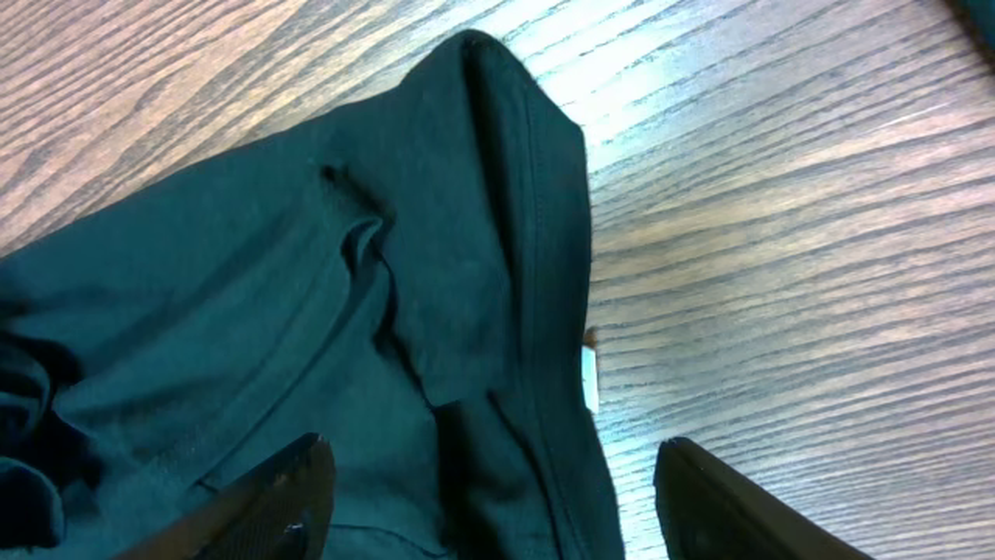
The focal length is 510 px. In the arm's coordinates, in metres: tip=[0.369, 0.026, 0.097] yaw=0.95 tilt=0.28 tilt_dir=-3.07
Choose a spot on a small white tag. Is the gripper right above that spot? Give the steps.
Small white tag: pixel (588, 358)
Spot straight below the gripper: (540, 319)
Offset right in the picture: about 0.019 m
Offset up in the picture: about -0.017 m
Picture right, in the arm's axes = (cos(yaw), sin(yaw)) = (cos(0.95), sin(0.95)) = (0.582, 0.813)
Picture up, in the arm's axes = (-sin(yaw), cos(yaw)) = (-0.813, 0.582)
Move = offset right * picture right + offset up * picture up = 0.019 * (0.582, 0.813) + (-0.017) * (-0.813, 0.582) = (0.025, 0.006) m
Goal = tip + move = (0.369, 0.026) + (0.025, 0.006) = (0.394, 0.032) m
Length of the move = sqrt(0.025^2 + 0.006^2) = 0.026 m
Lined up (within 0.02 m)? 0.026 >= 0.02, so no
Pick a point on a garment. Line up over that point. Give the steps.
Garment: pixel (330, 288)
Spot straight below the gripper: (540, 319)
Offset right in the picture: about -0.079 m
Offset up in the picture: about 0.009 m
Picture right, in the arm's axes = (cos(yaw), sin(yaw)) = (cos(0.95), sin(0.95)) = (0.582, 0.813)
Picture up, in the arm's axes = (-sin(yaw), cos(yaw)) = (-0.813, 0.582)
Move = offset right * picture right + offset up * picture up = -0.079 * (0.582, 0.813) + 0.009 * (-0.813, 0.582) = (-0.053, -0.059) m
Goal = tip + move = (0.369, 0.026) + (-0.053, -0.059) = (0.316, -0.033) m
Length of the move = sqrt((-0.053)^2 + (-0.059)^2) = 0.079 m
Lined up before the move (within 0.02 m)? 0.079 >= 0.02, so no
